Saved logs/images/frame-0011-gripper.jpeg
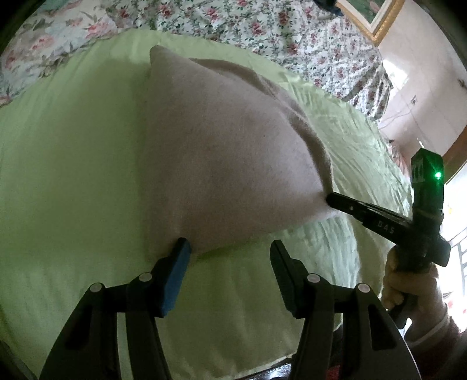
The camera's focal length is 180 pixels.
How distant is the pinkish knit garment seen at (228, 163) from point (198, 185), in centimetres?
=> The distance of point (198, 185) from the pinkish knit garment seen at (228, 163) is about 3.2 centimeters.
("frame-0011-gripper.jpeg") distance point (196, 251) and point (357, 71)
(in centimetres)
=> The segment joining point (196, 251) and point (357, 71) has a length of 105.3 centimeters.
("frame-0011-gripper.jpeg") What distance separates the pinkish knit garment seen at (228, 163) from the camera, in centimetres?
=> The pinkish knit garment seen at (228, 163) sits 14.9 centimeters from the camera.
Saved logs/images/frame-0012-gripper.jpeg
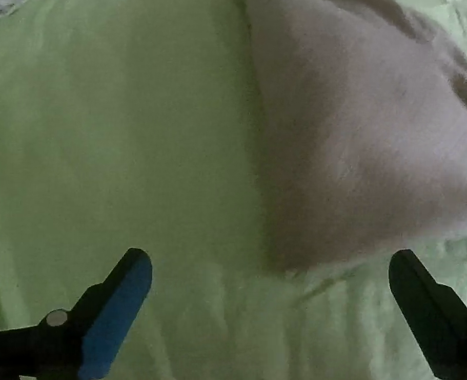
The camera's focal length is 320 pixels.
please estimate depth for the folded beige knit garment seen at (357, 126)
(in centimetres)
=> The range from the camera to the folded beige knit garment seen at (357, 126) is 18.2 centimeters.
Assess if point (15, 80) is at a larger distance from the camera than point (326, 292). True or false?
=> True
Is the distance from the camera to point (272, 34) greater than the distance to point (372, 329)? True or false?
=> True
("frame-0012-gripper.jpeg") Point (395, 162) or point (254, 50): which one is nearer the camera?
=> Depth-wise, of point (395, 162) and point (254, 50), the nearer is point (395, 162).
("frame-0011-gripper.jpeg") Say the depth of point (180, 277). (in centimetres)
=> The estimated depth of point (180, 277) from the camera is 9.0 centimeters.
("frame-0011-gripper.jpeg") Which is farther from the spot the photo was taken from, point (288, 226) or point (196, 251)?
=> When point (288, 226) and point (196, 251) are compared by camera distance, the farther is point (288, 226).
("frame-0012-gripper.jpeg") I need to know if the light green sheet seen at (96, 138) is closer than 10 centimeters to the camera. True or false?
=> False
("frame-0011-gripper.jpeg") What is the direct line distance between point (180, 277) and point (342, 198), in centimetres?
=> The distance from point (180, 277) to point (342, 198) is 18.8 centimeters.
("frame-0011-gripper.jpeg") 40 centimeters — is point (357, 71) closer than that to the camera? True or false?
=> False
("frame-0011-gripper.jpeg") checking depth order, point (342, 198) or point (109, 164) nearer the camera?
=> Between point (342, 198) and point (109, 164), the one that comes first in depth is point (109, 164).
